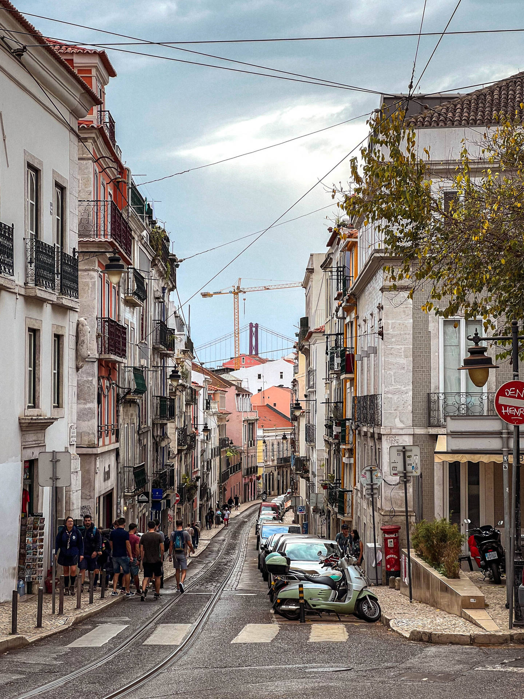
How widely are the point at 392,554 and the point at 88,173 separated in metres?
14.2

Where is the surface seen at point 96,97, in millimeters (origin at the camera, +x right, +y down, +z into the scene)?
(-3966, -6065, 21297)

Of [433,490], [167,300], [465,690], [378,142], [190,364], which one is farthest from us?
[190,364]

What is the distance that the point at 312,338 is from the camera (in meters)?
56.6

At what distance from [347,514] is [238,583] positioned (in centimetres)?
1126

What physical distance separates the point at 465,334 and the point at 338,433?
14.2 meters

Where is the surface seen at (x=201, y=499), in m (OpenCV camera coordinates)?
(-5.00, 12.42, 73.50)

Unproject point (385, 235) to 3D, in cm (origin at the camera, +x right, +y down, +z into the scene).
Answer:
(197, -180, 1406)

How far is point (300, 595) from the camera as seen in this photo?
14539mm

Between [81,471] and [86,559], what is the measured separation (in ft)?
30.1

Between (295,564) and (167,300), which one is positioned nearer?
(295,564)

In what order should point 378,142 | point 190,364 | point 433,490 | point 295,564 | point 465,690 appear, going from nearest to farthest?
point 465,690
point 378,142
point 295,564
point 433,490
point 190,364

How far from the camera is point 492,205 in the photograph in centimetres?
1360

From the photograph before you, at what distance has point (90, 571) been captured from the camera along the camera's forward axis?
17.4m

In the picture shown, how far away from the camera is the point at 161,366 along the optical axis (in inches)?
1860

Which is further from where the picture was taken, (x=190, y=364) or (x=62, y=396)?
(x=190, y=364)

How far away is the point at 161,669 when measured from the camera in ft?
32.9

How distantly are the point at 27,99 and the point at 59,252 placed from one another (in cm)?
327

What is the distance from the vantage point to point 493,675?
9.21m

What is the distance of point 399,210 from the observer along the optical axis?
13.4 m

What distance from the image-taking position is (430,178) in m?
24.2

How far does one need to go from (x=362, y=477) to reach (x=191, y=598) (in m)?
6.48

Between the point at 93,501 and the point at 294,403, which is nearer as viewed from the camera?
the point at 93,501
